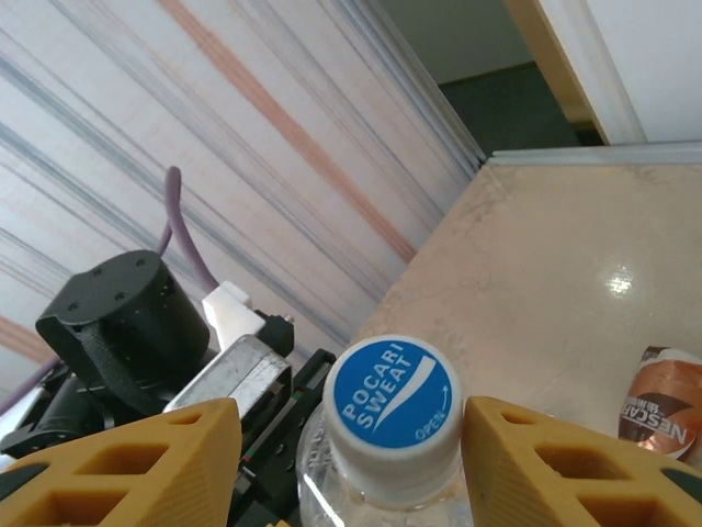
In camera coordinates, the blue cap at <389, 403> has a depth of 91 mm.
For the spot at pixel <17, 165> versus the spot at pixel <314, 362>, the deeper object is the spot at pixel <17, 165>.
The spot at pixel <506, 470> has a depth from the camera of 69 mm.
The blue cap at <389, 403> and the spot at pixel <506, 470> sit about 28 mm from each other.
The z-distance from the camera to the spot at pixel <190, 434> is 74 mm.
